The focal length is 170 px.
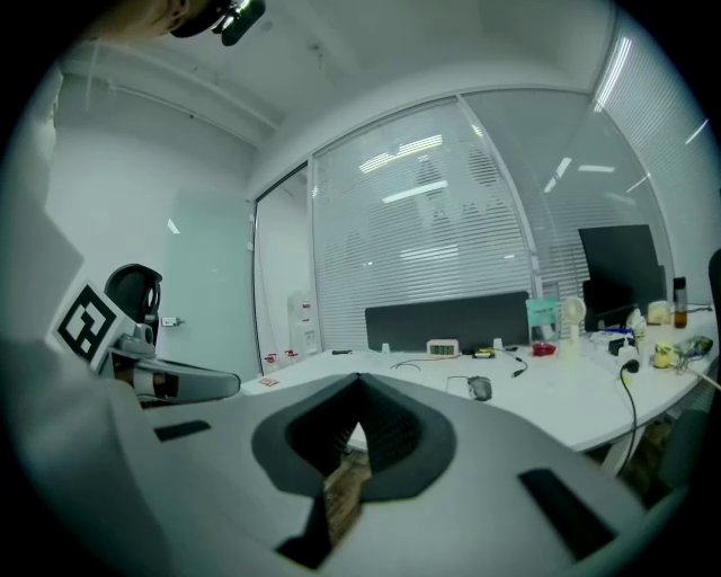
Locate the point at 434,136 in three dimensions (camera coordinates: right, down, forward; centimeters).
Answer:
(46.7, -98.9, 83.9)

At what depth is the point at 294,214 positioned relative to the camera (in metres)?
2.532

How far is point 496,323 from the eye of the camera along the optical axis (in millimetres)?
627

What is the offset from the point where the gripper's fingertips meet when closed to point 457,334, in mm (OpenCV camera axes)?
(443, 154, 598)

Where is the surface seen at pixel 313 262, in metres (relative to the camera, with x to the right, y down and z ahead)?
(-0.343, -0.189, 1.165)

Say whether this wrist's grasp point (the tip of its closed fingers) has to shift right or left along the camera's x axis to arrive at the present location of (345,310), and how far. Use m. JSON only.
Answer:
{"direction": "left", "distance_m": 0.099}

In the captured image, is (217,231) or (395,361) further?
(217,231)

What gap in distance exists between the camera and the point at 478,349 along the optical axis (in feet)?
2.060

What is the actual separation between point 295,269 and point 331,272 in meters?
1.533

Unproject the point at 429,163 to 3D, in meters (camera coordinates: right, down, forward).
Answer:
(0.407, -0.755, 0.854)

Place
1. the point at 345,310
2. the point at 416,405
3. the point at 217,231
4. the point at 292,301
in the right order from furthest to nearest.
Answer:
the point at 292,301
the point at 217,231
the point at 345,310
the point at 416,405

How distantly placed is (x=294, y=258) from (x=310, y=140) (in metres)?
1.580

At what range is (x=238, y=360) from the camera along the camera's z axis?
1353 mm

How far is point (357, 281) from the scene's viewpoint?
3.339 ft

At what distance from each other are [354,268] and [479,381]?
84.3cm

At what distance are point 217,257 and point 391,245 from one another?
1.611 metres

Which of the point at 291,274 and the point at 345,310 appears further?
the point at 291,274

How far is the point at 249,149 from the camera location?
5.899 feet

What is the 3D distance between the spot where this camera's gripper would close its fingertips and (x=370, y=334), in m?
0.825

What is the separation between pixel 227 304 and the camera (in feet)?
4.484

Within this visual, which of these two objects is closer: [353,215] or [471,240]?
[471,240]

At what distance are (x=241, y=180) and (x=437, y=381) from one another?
278.4 cm

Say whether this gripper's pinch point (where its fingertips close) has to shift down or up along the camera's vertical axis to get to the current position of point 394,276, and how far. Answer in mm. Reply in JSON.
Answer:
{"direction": "up", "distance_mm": 119}

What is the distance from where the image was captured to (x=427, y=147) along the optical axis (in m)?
0.859

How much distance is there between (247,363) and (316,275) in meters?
1.188

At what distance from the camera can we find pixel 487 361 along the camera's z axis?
548mm

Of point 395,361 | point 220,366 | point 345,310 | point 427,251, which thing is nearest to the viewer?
point 395,361
